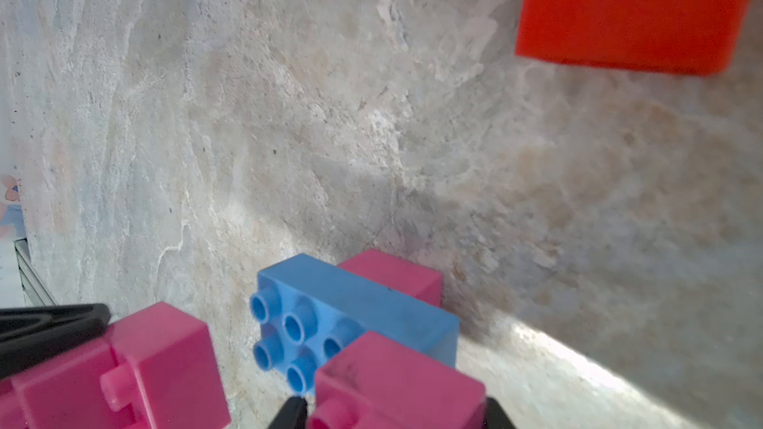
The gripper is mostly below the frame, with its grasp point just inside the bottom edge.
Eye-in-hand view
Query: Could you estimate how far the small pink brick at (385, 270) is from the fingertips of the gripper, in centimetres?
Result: The fingertips are 4.4 cm from the small pink brick at (385, 270).
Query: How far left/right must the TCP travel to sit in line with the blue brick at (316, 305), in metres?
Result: Estimate: 0.024 m left.
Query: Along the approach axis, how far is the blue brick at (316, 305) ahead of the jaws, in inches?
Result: Still 0.9 in.
